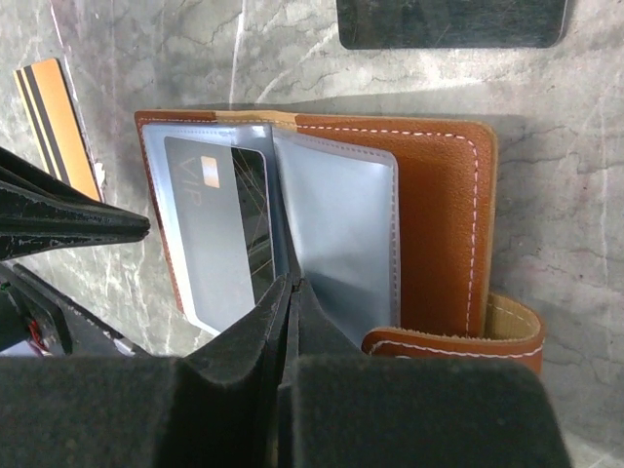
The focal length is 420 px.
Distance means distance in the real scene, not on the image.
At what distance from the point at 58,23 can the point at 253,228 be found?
15.8 cm

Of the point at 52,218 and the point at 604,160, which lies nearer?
the point at 604,160

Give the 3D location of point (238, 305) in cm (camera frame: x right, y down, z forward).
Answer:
(-3.0, 2.9, 17.3)

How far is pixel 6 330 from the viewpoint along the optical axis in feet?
1.388

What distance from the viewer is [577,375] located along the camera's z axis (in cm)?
10.7

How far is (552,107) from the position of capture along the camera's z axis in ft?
0.295

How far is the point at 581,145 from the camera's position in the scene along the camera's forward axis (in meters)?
0.089

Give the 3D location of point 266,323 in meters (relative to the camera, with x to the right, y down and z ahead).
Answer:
(-0.010, 0.021, 0.098)

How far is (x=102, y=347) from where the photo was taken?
35.0 cm

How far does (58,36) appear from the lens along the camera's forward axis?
0.696 ft

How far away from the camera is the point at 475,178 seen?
3.85 inches

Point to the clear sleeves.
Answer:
(341, 234)

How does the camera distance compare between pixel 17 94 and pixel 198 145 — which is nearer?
pixel 198 145

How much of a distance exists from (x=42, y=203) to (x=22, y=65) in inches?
5.79

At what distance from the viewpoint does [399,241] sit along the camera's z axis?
0.115 metres

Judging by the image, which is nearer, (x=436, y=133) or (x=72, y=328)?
(x=436, y=133)

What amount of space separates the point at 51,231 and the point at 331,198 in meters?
0.118

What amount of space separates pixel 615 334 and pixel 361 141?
0.254ft
